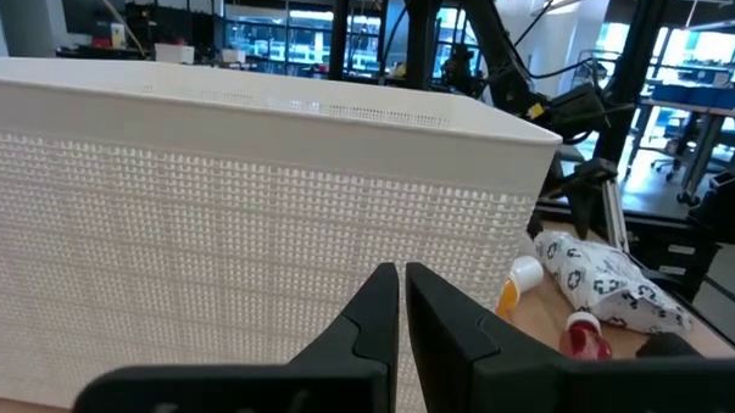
* **greater camera distance (pixel 466,202, pixel 424,290):** Pixel 466,202
* **pixel 262,221 depth (from camera):** 19.0 cm
* **pixel 268,5 z distance from camera:** 500.8 cm
* **pixel 96,289 depth estimate:** 21.6 cm
* **distance from camera to pixel 599,35:** 443.9 cm
* **lens-to-pixel 378,128 distance:** 16.7 cm
* **line length pixel 424,290 to pixel 466,202:** 9.9 cm
